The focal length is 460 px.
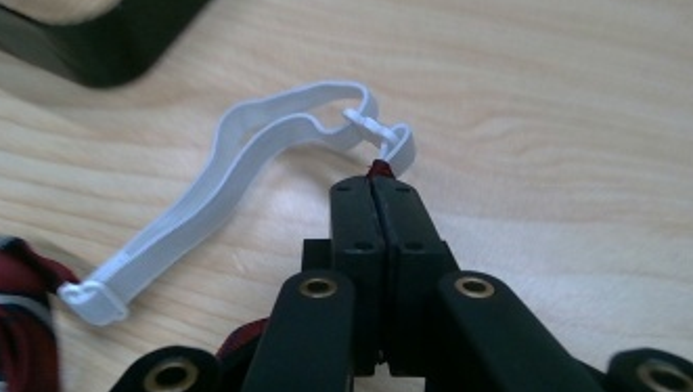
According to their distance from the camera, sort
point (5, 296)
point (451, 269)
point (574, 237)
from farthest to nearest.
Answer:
1. point (574, 237)
2. point (5, 296)
3. point (451, 269)

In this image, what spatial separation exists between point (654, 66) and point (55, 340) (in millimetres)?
211

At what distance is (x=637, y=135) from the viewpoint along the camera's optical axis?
0.152 metres

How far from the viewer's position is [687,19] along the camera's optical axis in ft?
0.577

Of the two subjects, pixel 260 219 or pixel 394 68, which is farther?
pixel 394 68

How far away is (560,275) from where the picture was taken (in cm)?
12.9

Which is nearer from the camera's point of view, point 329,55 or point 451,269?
point 451,269

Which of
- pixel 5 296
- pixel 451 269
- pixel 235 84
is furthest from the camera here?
pixel 235 84

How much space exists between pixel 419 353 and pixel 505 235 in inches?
2.58

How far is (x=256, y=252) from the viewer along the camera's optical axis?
0.432ft

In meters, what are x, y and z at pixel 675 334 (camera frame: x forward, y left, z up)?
(0.123, -0.087, -0.037)

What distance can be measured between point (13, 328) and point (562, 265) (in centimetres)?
14.7

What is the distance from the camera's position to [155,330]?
0.398ft

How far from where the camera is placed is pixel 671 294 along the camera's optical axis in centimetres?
12.7

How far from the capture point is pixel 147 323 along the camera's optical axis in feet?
0.400

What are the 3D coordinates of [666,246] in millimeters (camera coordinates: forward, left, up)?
(134, -93, -15)

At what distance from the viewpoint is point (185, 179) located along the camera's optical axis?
0.142 m

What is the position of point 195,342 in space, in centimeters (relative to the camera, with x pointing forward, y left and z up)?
(12.0, 4.0, -3.9)

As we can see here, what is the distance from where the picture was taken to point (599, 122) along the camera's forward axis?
6.05 inches

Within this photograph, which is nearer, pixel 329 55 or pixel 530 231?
pixel 530 231

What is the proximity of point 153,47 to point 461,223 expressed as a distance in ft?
0.394

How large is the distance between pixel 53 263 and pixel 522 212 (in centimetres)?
13.7
